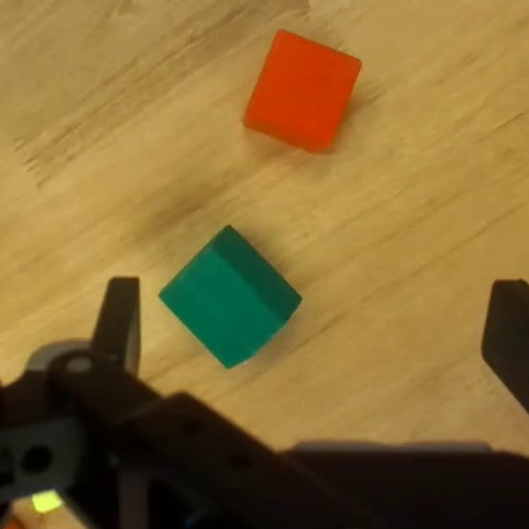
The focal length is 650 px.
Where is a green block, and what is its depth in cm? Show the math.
Pixel: (224, 302)
Opposite edges: (193, 259), (270, 339)
Size in the image = sqrt((270 - 193)**2 + (339 - 259)**2) = 111 px
True size ~ 3.8 cm
Depth = focal length * true size / size in the image = 650 * 3.8 / 111 = 22.3 cm
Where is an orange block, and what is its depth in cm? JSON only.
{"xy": [302, 91], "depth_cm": 23.0}
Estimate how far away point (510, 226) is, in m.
0.257
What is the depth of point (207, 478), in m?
0.082
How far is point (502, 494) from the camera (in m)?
0.087
